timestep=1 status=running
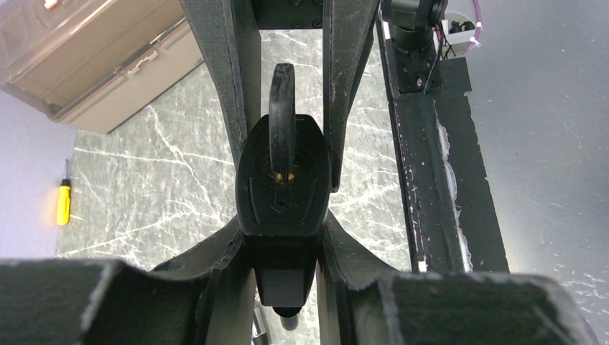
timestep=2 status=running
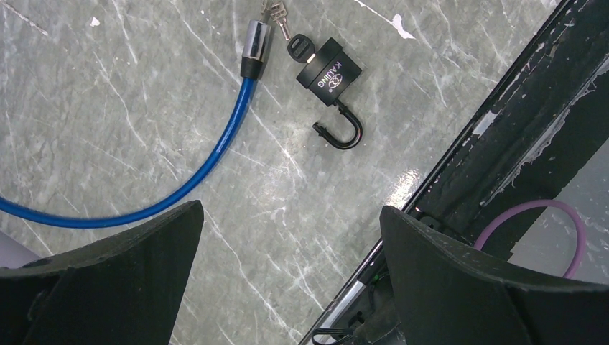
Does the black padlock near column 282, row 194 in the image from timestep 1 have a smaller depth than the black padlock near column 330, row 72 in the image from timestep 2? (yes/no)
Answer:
yes
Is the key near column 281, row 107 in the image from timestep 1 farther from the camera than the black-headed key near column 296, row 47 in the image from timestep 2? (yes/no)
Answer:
no
